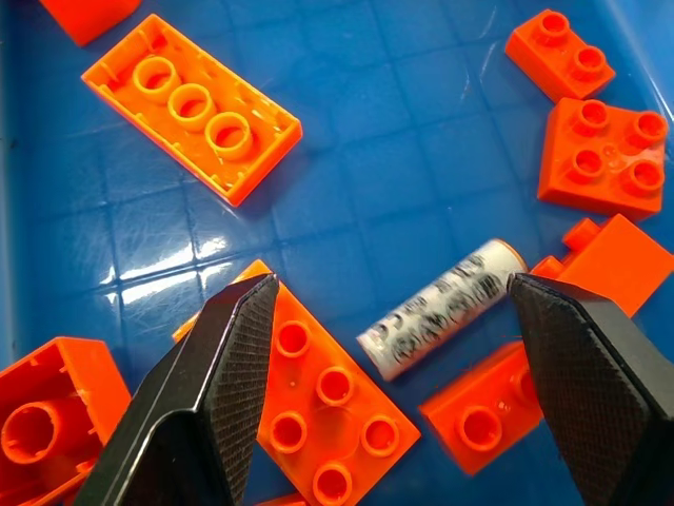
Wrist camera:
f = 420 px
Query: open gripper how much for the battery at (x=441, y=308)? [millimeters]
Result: 14 millimeters
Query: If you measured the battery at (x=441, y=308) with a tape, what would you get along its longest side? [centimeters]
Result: around 5.1 centimeters
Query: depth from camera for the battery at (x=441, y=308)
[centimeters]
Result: Estimated at 11.2 centimeters.
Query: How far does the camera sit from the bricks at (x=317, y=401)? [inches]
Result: Maybe 4.2 inches.
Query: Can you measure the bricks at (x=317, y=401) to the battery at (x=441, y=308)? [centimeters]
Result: I get 4.1 centimeters.
